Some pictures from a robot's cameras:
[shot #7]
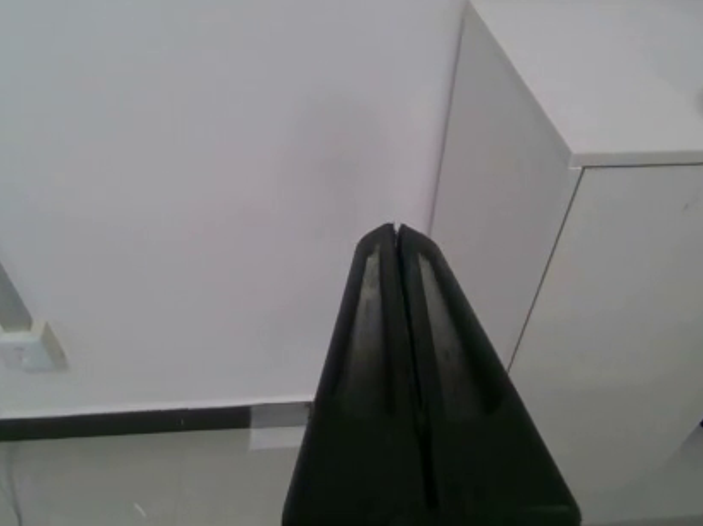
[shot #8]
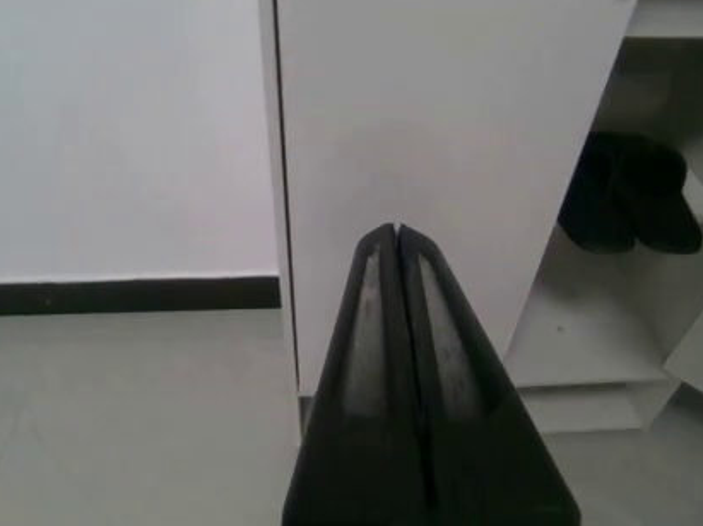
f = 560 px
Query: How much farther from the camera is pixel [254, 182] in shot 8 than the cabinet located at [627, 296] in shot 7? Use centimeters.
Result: 34.6 cm
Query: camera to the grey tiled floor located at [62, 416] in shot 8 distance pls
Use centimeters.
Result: Approx. 74.4 cm
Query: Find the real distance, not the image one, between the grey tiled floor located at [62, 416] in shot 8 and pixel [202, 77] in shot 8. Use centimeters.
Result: Approx. 48.1 cm
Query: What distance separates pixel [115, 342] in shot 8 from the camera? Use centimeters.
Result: Approx. 82.2 cm
